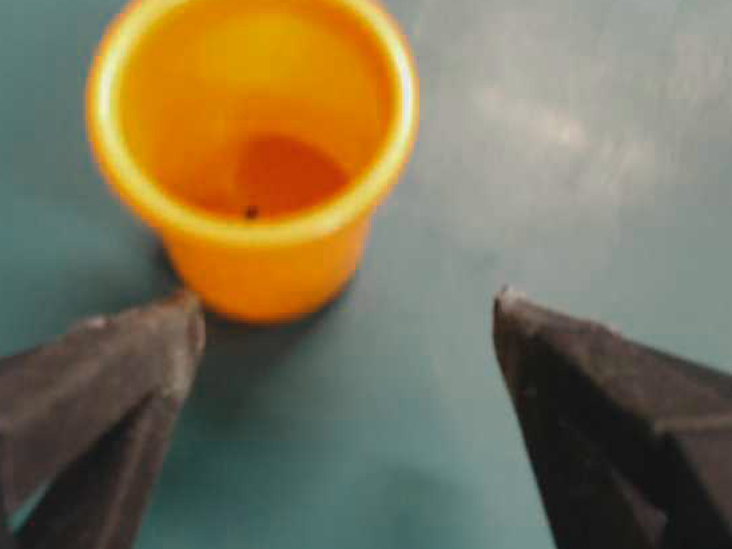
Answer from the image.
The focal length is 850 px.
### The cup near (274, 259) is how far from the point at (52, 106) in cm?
10.5

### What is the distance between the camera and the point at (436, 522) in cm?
20.0

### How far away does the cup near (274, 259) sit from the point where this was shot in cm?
16.7

